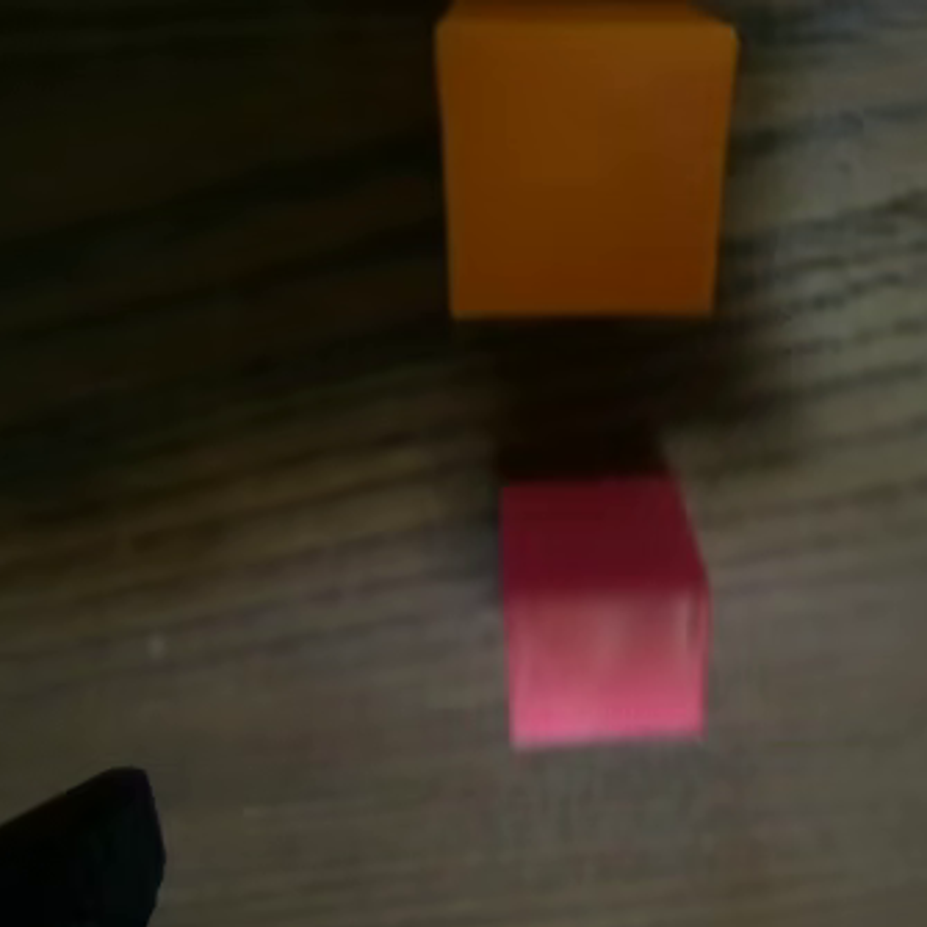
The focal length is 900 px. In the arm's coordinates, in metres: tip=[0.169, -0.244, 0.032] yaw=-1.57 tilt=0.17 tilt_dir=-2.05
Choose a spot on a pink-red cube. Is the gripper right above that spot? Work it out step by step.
Pink-red cube: pixel (599, 610)
Going straight down, the gripper lands at: (565, 690)
Gap right in the image ≈ 0.004 m
Gap up in the image ≈ 0.012 m
Image right, in the arm's axes = (cos(yaw), sin(yaw)) = (cos(-1.57), sin(-1.57)) = (0.001, -1.000)
Image up, in the arm's axes = (-sin(yaw), cos(yaw)) = (1.000, 0.001)
Move = gap right · image right + gap up · image up = 0.004 · (0.001, -1.000) + 0.012 · (1.000, 0.001) = (0.012, -0.004) m
Target = tip + move = (0.169, -0.244) + (0.012, -0.004) = (0.181, -0.248) m
Distance to move = √(0.012² + (-0.004)²) = 0.013 m
Lined up (within 0.02 m)? 0.013 < 0.02, so yes
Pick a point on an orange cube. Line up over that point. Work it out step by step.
Orange cube: pixel (582, 153)
Going straight down, the gripper lands at: (565, 690)
Gap right in the image ≈ 0.003 m
Gap up in the image ≈ 0.066 m
Image right, in the arm's axes = (cos(yaw), sin(yaw)) = (cos(-1.57), sin(-1.57)) = (0.001, -1.000)
Image up, in the arm's axes = (-sin(yaw), cos(yaw)) = (1.000, 0.001)
Move = gap right · image right + gap up · image up = 0.003 · (0.001, -1.000) + 0.066 · (1.000, 0.001) = (0.066, -0.003) m
Target = tip + move = (0.169, -0.244) + (0.066, -0.003) = (0.235, -0.247) m
Distance to move = √(0.066² + (-0.003)²) = 0.066 m
Lined up already (within 0.02 m)? 0.066 ≥ 0.02, so no
